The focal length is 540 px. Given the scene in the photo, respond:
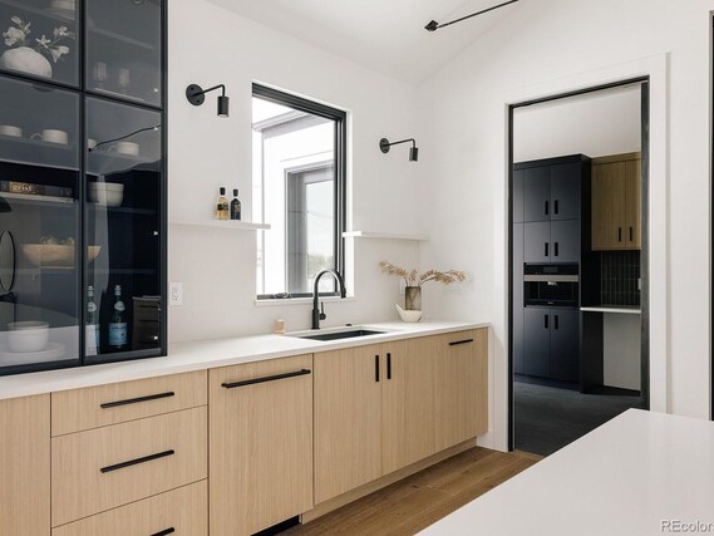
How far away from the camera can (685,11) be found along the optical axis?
3038mm

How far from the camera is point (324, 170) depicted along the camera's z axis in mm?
3647

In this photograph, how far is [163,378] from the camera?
1982mm

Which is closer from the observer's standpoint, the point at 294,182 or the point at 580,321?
the point at 294,182

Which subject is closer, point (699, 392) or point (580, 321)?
point (699, 392)

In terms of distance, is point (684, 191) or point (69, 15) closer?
point (69, 15)

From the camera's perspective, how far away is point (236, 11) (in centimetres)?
295

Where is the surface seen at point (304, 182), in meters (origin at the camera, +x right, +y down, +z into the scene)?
(-0.35, -0.56, 3.51)

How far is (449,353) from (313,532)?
1.39 m

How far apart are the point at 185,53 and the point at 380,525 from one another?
256cm

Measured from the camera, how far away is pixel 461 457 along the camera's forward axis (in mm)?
3639

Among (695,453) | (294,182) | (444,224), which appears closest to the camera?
(695,453)

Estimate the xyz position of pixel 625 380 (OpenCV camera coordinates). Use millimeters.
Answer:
(1768, 744, 3609)

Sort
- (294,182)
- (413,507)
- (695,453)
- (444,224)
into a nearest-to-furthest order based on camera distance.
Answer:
(695,453) < (413,507) < (294,182) < (444,224)

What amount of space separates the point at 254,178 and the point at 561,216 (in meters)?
2.52

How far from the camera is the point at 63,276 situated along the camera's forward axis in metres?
1.97

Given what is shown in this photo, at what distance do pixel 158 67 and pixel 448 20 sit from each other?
2091mm

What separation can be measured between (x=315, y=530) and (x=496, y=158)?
2.62m

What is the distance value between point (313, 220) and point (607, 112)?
2.02 m

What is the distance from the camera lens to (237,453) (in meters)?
2.24

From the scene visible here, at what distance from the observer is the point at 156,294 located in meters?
2.27

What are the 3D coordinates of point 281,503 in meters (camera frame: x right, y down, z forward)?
(-0.34, 1.06, 2.42)

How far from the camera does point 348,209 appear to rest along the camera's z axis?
370cm
